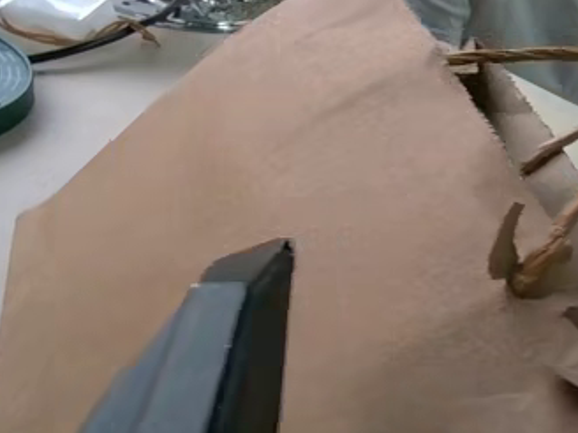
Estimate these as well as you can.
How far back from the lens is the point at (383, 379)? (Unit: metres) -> 0.121 metres
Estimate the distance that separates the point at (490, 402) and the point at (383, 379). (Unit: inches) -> 0.8 inches
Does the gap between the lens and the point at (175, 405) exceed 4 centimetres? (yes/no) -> yes
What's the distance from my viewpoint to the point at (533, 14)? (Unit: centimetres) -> 80.7 centimetres
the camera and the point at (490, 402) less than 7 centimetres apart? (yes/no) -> no
